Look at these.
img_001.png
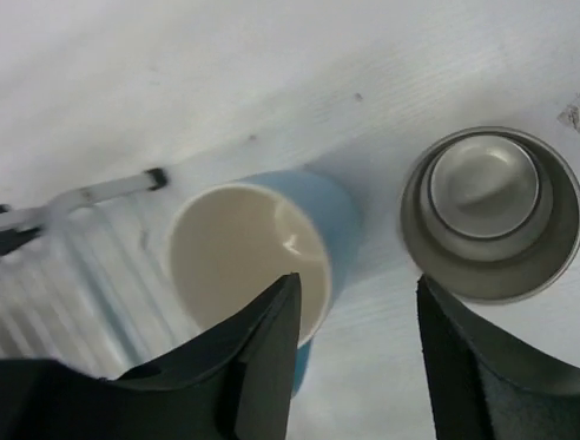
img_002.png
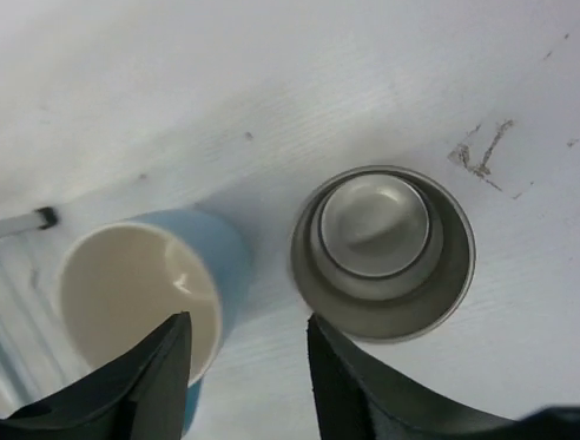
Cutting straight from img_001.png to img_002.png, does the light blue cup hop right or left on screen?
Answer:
left
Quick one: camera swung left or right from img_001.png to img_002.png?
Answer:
right
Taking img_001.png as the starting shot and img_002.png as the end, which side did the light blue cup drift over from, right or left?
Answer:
right
